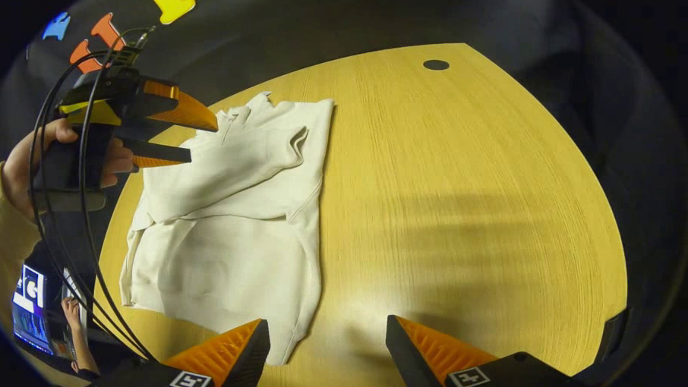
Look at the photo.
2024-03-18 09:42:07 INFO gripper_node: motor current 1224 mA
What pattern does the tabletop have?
The tabletop has a light wood grain pattern.
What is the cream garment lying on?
The wooden table
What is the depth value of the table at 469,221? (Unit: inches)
9.0 in
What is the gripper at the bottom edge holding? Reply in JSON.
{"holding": null}
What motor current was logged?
1224 mA
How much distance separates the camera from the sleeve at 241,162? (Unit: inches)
14.8 in
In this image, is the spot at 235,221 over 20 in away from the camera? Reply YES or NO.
NO
